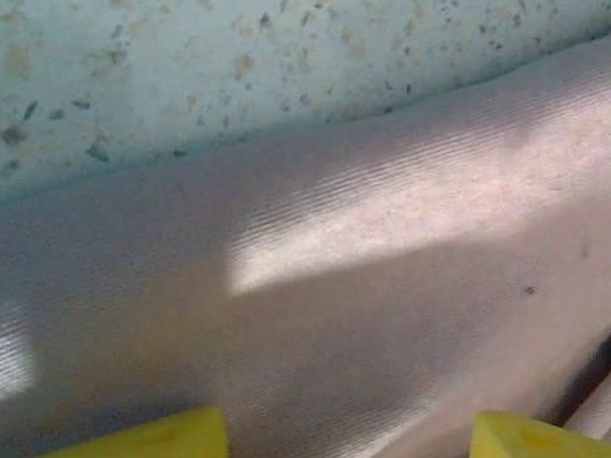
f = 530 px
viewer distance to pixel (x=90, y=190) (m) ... 0.081
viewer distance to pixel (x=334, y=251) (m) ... 0.091
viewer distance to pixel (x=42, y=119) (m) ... 0.087
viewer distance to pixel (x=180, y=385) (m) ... 0.088
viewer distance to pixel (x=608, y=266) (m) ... 0.119
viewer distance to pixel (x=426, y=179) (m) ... 0.090
